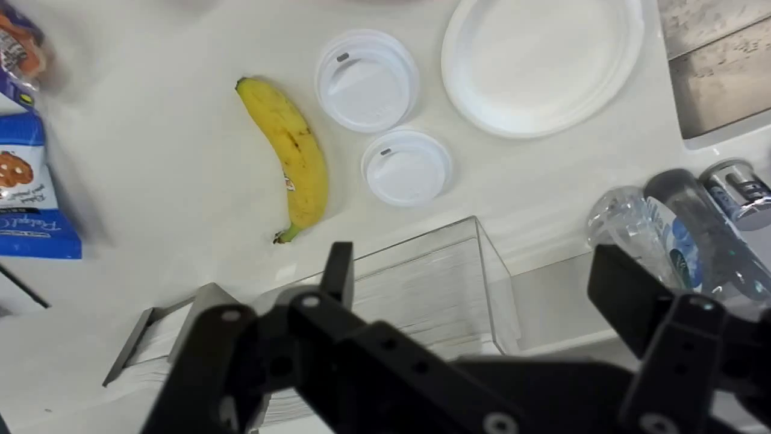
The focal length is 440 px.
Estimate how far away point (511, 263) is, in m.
0.510
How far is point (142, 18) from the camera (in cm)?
34.8
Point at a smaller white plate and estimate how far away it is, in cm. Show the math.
Location: (539, 60)
Endpoints: (441, 69), (632, 69)
Size in the image = 632 − 441 = 191 px
Physical size ≈ 15.0 cm
Depth = focal length × physical size / size in the image = 440 × 15.0 / 191 = 34.6 cm
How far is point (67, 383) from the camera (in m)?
0.754
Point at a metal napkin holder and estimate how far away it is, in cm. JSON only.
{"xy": [175, 326], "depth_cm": 54.3}
